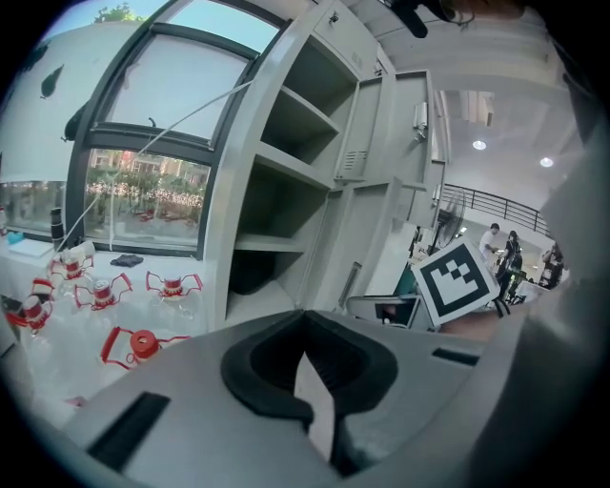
> Find the open locker column and give the pixel.
(x=287, y=163)
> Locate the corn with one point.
No corn in this image
